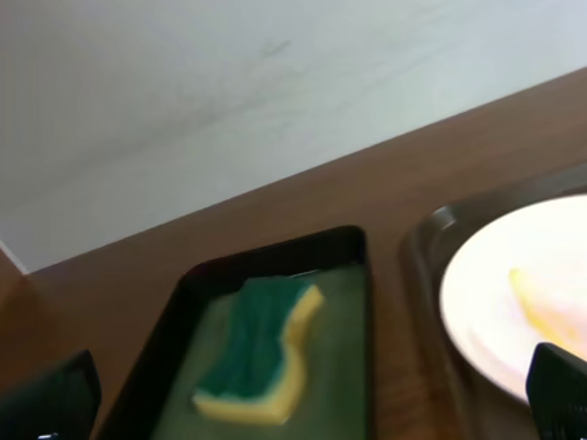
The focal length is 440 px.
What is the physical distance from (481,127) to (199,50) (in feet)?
1.209

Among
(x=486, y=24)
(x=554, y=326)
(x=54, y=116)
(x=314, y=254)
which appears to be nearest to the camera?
(x=554, y=326)

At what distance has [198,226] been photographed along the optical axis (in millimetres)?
623

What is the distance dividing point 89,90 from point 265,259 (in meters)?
0.363

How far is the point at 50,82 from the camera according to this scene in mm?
586

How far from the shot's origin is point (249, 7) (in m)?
0.534

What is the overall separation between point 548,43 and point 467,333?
45.2 cm

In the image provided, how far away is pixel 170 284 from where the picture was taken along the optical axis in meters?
0.517

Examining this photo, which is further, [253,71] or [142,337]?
[253,71]

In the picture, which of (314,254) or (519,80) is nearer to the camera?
(314,254)

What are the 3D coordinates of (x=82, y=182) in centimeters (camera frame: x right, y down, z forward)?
(-30.8, -5.5, 65.6)

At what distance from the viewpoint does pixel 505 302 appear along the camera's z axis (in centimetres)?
29.7

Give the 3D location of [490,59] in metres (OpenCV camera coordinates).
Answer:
(0.258, -0.210, 0.555)

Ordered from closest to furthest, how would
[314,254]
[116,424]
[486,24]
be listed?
[116,424]
[314,254]
[486,24]

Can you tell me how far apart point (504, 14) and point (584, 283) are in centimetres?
39.3

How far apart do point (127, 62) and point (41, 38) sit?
0.107 metres

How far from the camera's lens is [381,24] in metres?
0.538

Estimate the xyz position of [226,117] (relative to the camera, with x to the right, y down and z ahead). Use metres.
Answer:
(-0.090, -0.140, 0.602)

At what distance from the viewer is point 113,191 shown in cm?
66.2

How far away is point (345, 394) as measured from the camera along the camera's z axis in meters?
0.289

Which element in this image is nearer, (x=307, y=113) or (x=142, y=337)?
(x=142, y=337)

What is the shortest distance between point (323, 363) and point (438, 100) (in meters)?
0.415

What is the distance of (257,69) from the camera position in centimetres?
56.9
